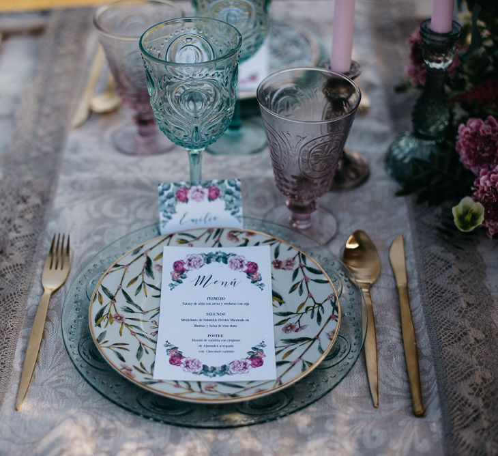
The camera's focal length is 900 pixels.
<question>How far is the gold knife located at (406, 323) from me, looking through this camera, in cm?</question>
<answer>93.2 cm</answer>
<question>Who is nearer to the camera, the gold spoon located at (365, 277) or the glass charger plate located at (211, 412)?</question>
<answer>the glass charger plate</answer>
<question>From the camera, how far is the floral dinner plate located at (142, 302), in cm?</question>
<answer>91.7 cm</answer>
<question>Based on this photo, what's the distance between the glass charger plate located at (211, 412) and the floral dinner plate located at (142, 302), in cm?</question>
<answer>14.8 cm</answer>
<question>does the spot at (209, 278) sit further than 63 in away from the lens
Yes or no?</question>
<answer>no</answer>
